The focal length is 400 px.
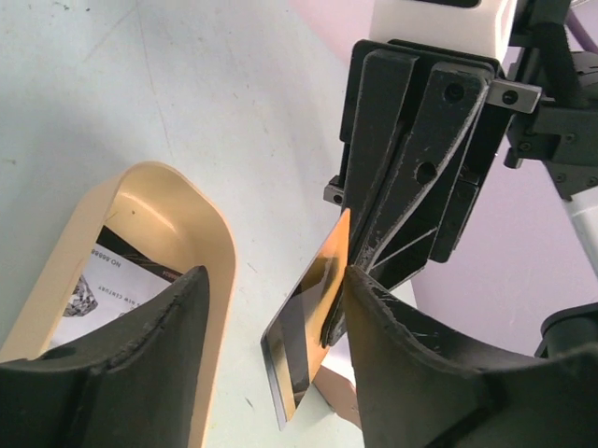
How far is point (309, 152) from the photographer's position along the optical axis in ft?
1.828

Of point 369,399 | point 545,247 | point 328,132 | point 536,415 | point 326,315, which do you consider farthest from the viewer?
point 545,247

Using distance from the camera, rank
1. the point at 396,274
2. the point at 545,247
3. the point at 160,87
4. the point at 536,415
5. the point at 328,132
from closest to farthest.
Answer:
the point at 536,415
the point at 396,274
the point at 160,87
the point at 328,132
the point at 545,247

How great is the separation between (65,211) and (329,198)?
0.152 metres

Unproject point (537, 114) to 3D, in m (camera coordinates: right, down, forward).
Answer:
(0.128, -0.059, 0.220)

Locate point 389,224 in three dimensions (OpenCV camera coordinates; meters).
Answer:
(0.037, 0.000, 0.169)

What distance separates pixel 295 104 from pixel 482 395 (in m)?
0.543

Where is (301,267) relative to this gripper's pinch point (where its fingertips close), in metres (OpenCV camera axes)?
(0.011, 0.030, 0.298)

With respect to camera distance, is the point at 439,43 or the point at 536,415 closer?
the point at 536,415

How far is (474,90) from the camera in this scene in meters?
0.154

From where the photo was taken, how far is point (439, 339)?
8.1 cm

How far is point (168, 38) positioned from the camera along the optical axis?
1.126ft

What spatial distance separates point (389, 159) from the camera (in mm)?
171

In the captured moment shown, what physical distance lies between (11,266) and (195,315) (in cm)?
12.6

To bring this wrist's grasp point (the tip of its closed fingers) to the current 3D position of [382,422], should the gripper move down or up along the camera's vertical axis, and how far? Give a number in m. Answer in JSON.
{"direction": "down", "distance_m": 0.028}

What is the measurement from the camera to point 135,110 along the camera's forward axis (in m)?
0.285

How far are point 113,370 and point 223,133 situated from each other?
0.339 metres

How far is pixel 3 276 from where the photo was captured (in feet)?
0.597

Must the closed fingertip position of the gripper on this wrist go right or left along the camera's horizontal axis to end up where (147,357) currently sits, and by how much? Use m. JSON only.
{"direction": "left", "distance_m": 0.021}

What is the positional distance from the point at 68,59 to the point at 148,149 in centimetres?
7.4

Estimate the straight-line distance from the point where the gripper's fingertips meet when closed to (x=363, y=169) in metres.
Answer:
0.061

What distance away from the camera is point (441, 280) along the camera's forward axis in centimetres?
89.0

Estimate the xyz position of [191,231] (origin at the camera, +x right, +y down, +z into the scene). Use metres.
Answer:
(-0.076, 0.006, 0.279)

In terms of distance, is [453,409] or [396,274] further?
[396,274]

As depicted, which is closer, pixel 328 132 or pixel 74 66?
pixel 74 66

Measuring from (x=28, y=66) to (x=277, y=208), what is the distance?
261 millimetres

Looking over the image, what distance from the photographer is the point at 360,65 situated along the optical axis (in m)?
0.178
